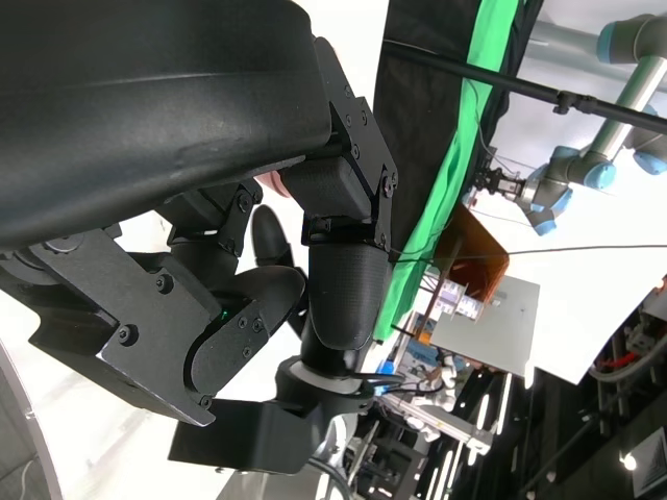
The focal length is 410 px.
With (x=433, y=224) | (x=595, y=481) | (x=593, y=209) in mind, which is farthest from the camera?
(x=595, y=481)

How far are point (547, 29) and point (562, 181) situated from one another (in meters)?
0.653

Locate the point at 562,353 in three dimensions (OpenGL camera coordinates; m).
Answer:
(1.305, -0.608, -2.401)

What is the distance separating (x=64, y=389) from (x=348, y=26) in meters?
0.434

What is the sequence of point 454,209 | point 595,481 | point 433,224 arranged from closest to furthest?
point 433,224 < point 454,209 < point 595,481

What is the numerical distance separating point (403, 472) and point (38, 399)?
3.716m

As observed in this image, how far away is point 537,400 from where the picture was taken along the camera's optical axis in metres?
4.878

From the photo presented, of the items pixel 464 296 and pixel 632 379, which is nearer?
pixel 464 296

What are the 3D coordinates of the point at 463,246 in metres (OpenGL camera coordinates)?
(0.367, 0.011, -1.224)

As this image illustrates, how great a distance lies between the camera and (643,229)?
1846 mm

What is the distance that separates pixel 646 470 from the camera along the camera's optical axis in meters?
3.209

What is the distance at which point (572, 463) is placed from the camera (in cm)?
414.7

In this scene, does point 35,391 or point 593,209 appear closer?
point 35,391

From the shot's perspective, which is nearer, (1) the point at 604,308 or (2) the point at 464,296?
(2) the point at 464,296

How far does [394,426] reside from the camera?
3.591m

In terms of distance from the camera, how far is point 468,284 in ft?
3.892

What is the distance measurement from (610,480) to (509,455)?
143.2cm

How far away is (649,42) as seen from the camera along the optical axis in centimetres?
108.7

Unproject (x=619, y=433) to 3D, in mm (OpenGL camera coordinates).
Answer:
(2604, -1711, -3797)

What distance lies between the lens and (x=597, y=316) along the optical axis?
7.106 feet

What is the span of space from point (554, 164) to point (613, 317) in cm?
134.7

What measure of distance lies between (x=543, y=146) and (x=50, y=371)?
189.9 centimetres

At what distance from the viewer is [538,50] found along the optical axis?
1.501m
